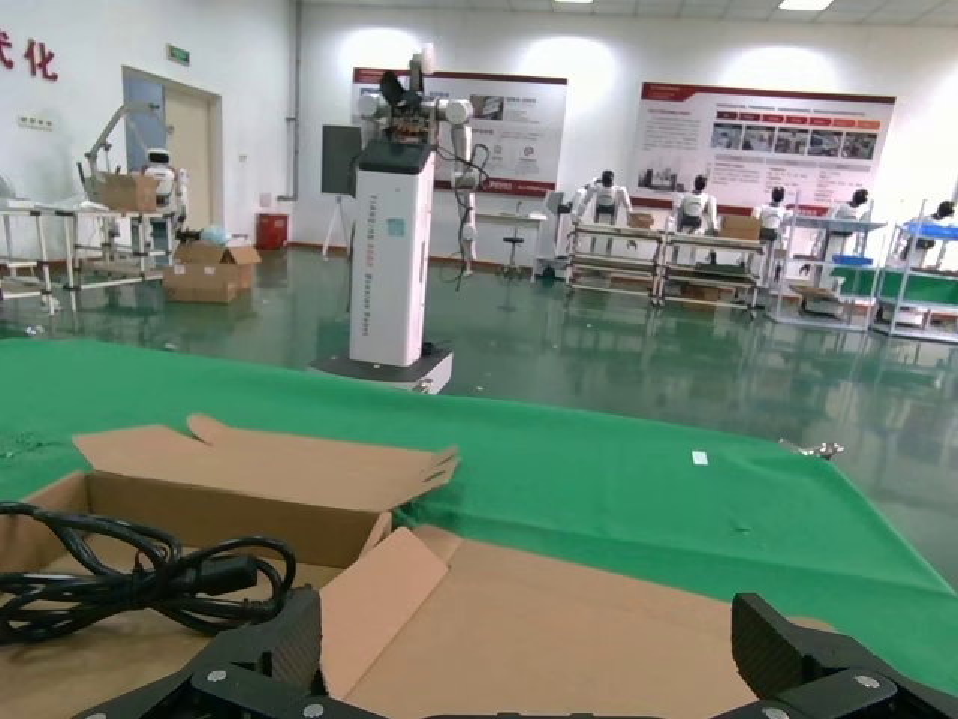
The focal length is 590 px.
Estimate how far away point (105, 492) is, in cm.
45.7
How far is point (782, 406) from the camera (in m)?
3.433
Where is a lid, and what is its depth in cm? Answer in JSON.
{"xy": [307, 471], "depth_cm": 54.5}
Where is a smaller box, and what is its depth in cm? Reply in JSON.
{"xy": [124, 193], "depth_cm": 466.2}
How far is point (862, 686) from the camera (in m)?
0.102
